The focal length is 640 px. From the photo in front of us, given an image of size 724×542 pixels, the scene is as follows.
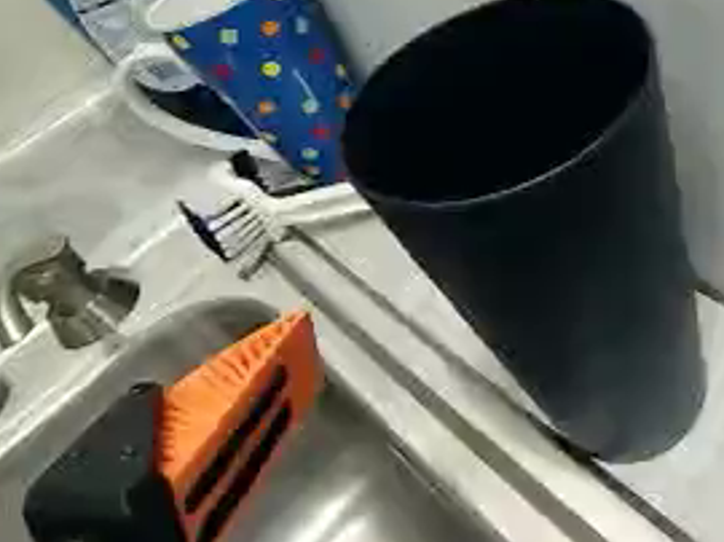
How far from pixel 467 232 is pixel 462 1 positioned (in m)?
0.17

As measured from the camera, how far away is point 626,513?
0.787ft

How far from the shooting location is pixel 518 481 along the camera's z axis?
0.27 metres

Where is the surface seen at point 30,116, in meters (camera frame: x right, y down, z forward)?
(-0.221, -0.111, 0.523)

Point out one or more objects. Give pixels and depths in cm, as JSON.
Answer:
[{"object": "blue dotted mug", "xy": [266, 65], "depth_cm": 39.4}, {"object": "white brush", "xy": [274, 207], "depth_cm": 42.4}, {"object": "tall black cup", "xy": [583, 269], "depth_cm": 15.2}]

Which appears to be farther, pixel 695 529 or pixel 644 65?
pixel 695 529

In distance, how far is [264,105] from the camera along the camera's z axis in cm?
41.5

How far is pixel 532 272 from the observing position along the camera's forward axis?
15.3cm

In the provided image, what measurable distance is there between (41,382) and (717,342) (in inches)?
15.71

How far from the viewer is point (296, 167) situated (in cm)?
45.9

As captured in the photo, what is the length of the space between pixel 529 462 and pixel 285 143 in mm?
261

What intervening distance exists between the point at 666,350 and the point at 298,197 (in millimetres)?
272

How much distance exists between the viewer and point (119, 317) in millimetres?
477

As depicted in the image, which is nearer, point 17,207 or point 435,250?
point 435,250

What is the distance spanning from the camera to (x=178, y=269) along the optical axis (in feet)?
1.60

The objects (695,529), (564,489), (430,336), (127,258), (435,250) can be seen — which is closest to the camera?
(435,250)

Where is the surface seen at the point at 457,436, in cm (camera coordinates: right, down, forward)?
(4.3, 7.4, 29.9)

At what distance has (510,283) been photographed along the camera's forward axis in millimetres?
158
